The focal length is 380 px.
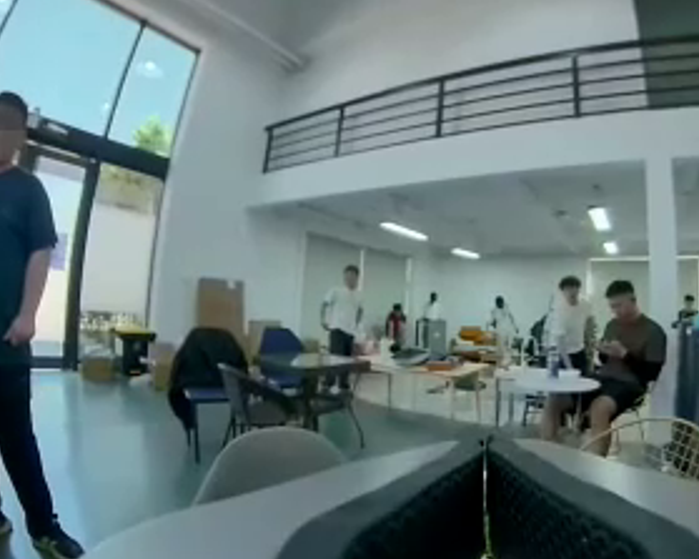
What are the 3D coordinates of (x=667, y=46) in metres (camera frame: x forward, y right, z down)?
(2.205, 2.710, -2.139)

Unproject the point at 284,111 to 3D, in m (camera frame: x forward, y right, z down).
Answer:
(5.245, -1.008, -2.340)

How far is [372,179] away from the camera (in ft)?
13.197

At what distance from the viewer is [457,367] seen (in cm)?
348.2

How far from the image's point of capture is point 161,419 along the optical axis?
318.7 cm

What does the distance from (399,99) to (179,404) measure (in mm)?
3572

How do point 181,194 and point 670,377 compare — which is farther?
point 181,194

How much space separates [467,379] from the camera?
3513 mm

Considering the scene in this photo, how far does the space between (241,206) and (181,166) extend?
0.957 m

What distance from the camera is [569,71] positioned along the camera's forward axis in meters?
2.770

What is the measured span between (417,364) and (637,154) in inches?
107.49

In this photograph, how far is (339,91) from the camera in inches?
180.82

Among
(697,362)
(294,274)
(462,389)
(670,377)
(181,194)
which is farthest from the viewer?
(294,274)

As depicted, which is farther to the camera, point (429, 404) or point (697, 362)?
point (429, 404)

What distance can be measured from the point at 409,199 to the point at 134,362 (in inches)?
140.50

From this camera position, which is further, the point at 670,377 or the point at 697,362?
the point at 670,377

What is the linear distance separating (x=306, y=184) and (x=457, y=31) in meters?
2.510

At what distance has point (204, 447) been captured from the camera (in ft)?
8.787

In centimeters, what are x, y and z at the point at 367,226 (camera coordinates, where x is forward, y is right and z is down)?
(623.6, 26.8, -85.8)

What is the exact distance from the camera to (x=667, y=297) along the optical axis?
2.384 m

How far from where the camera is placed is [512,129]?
10.041 ft

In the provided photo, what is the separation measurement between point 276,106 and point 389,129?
2.280 metres

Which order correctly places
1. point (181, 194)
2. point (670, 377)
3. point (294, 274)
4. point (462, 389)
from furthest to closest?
point (294, 274) > point (181, 194) > point (462, 389) > point (670, 377)
